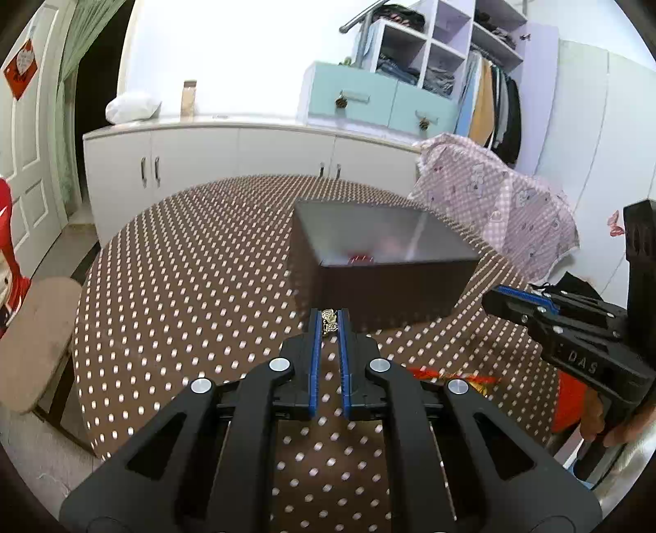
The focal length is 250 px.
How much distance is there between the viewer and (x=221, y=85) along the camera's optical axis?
40.74 inches

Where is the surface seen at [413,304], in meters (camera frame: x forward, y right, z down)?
(0.180, 0.062, 0.038)

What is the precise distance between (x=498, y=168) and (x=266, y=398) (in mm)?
934

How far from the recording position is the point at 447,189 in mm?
967

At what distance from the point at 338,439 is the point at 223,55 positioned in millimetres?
1520

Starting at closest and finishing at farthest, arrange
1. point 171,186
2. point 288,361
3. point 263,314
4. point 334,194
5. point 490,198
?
point 288,361 → point 263,314 → point 334,194 → point 490,198 → point 171,186

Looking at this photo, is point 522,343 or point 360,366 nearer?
point 360,366

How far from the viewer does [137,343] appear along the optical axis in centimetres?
12.9

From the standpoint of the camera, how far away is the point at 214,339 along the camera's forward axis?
0.153 meters

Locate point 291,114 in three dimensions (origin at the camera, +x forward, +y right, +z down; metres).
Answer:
(1.216, -0.207, -0.751)

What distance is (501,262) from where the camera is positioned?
332 mm

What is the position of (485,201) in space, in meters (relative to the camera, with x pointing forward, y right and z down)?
(0.764, 0.551, -0.184)

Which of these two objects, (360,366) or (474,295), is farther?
(474,295)

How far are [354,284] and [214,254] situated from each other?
0.153 metres

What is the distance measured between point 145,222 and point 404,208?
1.008 ft

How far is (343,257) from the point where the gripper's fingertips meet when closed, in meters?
0.036

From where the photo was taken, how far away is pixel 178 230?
0.255 metres

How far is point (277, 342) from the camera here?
0.164 meters

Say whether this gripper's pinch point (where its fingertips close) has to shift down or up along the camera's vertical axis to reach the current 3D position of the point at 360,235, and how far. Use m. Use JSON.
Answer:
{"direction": "up", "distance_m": 0.047}

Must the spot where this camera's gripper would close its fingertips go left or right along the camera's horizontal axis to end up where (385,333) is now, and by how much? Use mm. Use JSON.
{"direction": "right", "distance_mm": 44}

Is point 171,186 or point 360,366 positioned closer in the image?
point 360,366

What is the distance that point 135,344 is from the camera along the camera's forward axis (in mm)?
128

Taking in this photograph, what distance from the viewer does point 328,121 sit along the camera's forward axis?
0.963 meters

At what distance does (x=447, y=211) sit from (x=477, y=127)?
0.504 metres

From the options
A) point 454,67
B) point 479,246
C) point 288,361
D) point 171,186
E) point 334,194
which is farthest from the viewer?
point 454,67

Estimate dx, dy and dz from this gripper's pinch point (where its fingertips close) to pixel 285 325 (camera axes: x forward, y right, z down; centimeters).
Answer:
(4.7, -3.2, 1.8)

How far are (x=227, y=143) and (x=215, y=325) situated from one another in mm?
872
